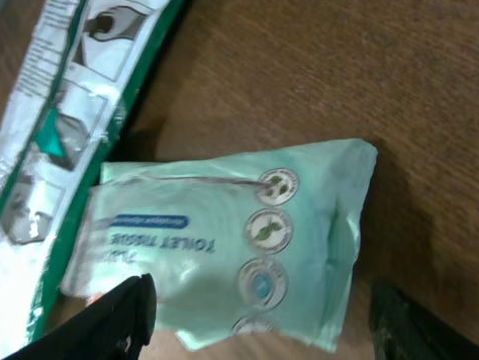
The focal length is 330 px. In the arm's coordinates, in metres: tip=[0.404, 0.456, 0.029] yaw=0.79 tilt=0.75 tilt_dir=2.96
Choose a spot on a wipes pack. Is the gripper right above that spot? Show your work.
Wipes pack: at (237, 223)
Spot straight below the gripper: (253, 297)
Gap right in the image ≈ -0.006 m
Gap up in the image ≈ 0.021 m
Image right, in the arm's axes = (cos(yaw), sin(yaw)) = (cos(0.79), sin(0.79)) = (0.704, 0.710)
Image up, in the arm's axes = (-sin(yaw), cos(yaw)) = (-0.710, 0.704)
Move = gap right × image right + gap up × image up = -0.006 × (0.704, 0.710) + 0.021 × (-0.710, 0.704) = (-0.019, 0.011) m
New position = tip + move = (0.404, 0.456) + (-0.019, 0.011) = (0.385, 0.467) m
Length of the move = √((-0.019)² + 0.011²) = 0.022 m
Lined up (within 0.02 m)? 0.022 ≥ 0.02, so no
